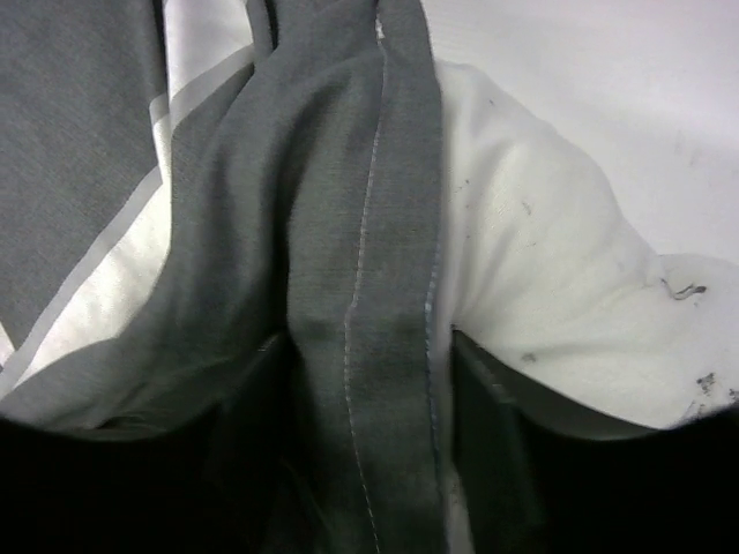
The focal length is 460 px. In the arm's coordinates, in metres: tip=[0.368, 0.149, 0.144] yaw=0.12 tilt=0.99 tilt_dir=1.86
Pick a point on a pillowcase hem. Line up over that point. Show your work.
Pillowcase hem: pixel (370, 231)
Going straight down, the gripper lands at: (365, 338)
Error right in the picture ~ 0.001 m
Error up in the picture ~ 0.036 m
Picture right, in the arm's axes = (cos(yaw), sin(yaw)) = (cos(0.12), sin(0.12)) = (0.993, 0.120)
Picture up, in the arm's axes = (-sin(yaw), cos(yaw)) = (-0.120, 0.993)
Move = error right * picture right + error up * picture up = 0.001 * (0.993, 0.120) + 0.036 * (-0.120, 0.993) = (-0.003, 0.036) m
New position = tip + move = (0.368, 0.149) + (-0.003, 0.036) = (0.365, 0.185) m
Distance to move = sqrt((-0.003)**2 + 0.036**2) = 0.036 m
Lined up to begin with (within 0.02 m)? 0.036 >= 0.02, so no
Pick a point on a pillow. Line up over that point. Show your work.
Pillow: pixel (543, 254)
Going straight down, the gripper lands at: (365, 338)
Error right in the picture ~ 0.058 m
Error up in the picture ~ 0.029 m
Picture right, in the arm's axes = (cos(yaw), sin(yaw)) = (cos(0.12), sin(0.12)) = (0.993, 0.120)
Picture up, in the arm's axes = (-sin(yaw), cos(yaw)) = (-0.120, 0.993)
Move = error right * picture right + error up * picture up = 0.058 * (0.993, 0.120) + 0.029 * (-0.120, 0.993) = (0.054, 0.036) m
New position = tip + move = (0.368, 0.149) + (0.054, 0.036) = (0.422, 0.185) m
Distance to move = sqrt(0.054**2 + 0.036**2) = 0.065 m
Lined up to begin with (within 0.02 m)? 0.065 >= 0.02, so no
